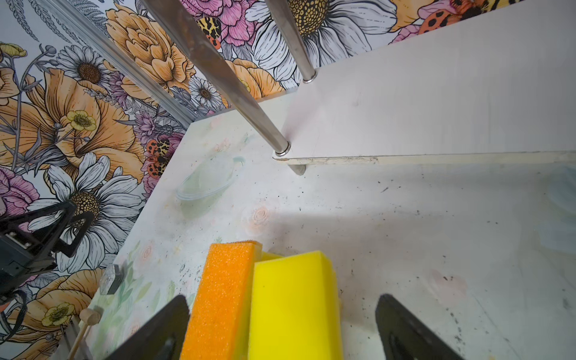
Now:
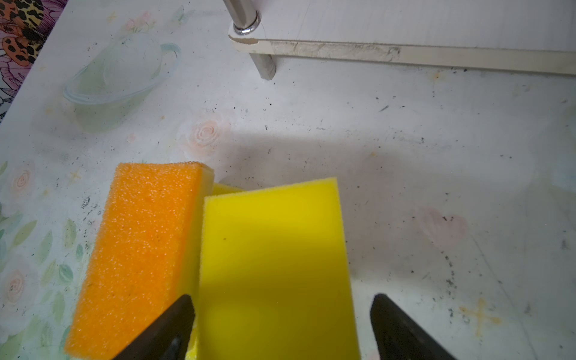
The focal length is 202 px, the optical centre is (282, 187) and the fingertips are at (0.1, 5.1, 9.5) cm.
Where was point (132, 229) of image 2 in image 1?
[216, 283]
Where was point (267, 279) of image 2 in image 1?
[285, 308]
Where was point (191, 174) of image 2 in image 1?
[248, 249]
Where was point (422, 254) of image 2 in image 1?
[429, 310]
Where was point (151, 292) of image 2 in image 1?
[225, 321]
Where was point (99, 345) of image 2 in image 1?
[196, 354]
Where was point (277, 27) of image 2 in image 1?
[300, 150]
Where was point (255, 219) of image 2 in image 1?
[280, 274]
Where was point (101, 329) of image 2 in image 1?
[198, 344]
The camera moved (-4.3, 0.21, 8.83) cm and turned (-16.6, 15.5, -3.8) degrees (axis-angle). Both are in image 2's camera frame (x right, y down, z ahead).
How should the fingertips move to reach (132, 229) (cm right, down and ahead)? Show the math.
In image 1: (216, 283)
Lens distortion: small
Corrected for the turn = (216, 283) rotated by (16.6, -15.5, 3.8) degrees = (153, 220)
Disparity in x = 153 - 132 = 21 px
Pixels from centre = 153 - 282 = -129 px
Depth = (focal length * move right - pixels from centre * move ahead) / disparity = (202 * (-4.3) - (-129) * 8.83) / 21 = (-868.6 - (-1139.07)) / 21 = 270.47 / 21 = 12.9 cm
Right of the camera ~ -9.6 cm
Down from the camera ~ 2.5 cm
From the fingertips = (right, down, depth) - fingertips = (-9.6, 2.5, 12.9) - (0.1, 5.1, 9.5) = (-9.7, -2.6, 3.4) cm
If I closed now, would that point be between the fingertips? no
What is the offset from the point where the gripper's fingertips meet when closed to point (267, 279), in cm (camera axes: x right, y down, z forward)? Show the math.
In image 1: (285, 308)
Lens distortion: small
Corrected for the turn = (285, 308) rotated by (16.6, -15.5, 3.8) degrees = (226, 239)
Disparity in x = 226 - 267 = -41 px
Pixels from centre = 226 - 282 = -56 px
Depth = (focal length * move right - pixels from centre * move ahead) / disparity = (202 * (-4.3) - (-56) * 8.83) / (-41) = (-868.6 - (-494.48)) / (-41) = -374.12 / (-41) = 9.1 cm
Right of the camera ~ -0.7 cm
Down from the camera ~ 3.8 cm
From the fingertips = (right, down, depth) - fingertips = (-0.7, 3.8, 9.1) - (0.1, 5.1, 9.5) = (-0.8, -1.3, -0.4) cm
If I closed now, would that point be between the fingertips? maybe
